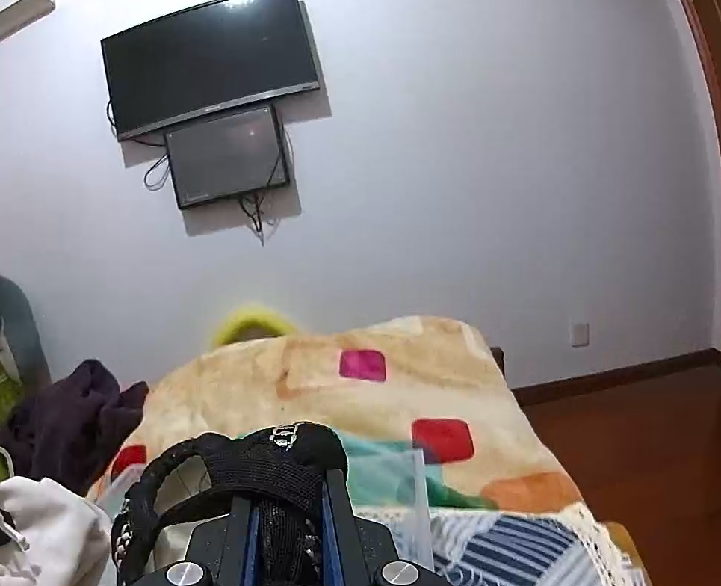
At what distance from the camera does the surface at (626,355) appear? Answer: approx. 1.763 metres
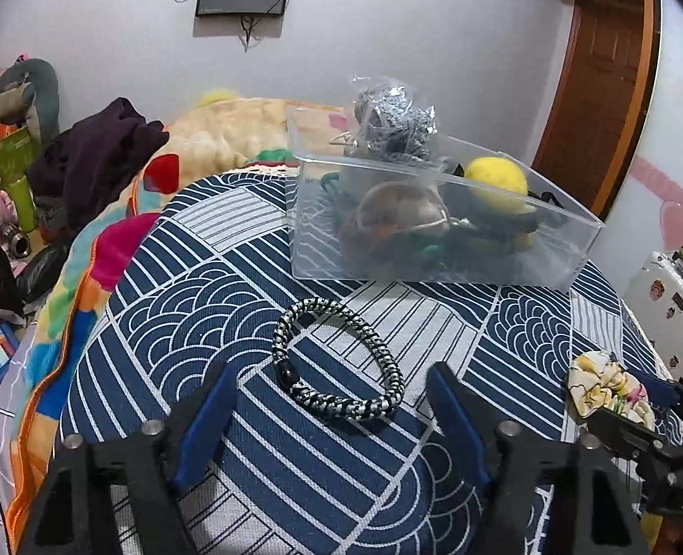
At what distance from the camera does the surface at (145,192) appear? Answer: approx. 0.466 metres
